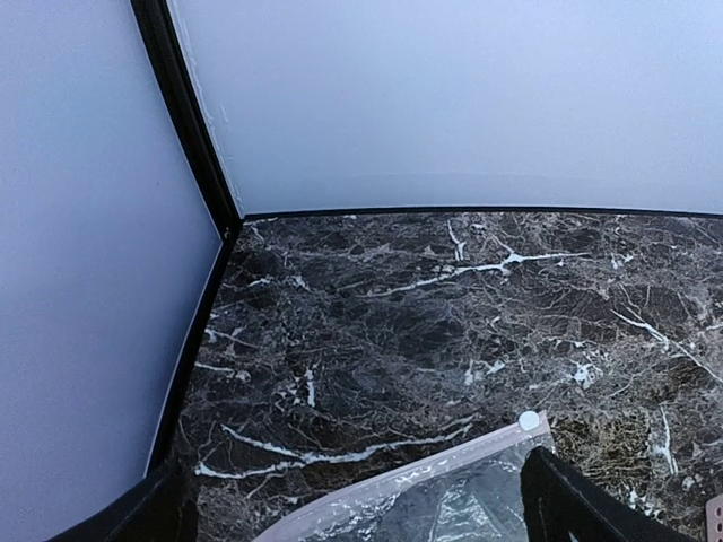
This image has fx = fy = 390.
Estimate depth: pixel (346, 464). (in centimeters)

30

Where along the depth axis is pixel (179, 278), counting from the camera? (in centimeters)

44

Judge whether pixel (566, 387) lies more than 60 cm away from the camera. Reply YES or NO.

NO

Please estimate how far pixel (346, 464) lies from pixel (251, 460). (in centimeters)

8

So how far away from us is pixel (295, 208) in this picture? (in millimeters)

559

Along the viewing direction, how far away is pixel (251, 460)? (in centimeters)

31

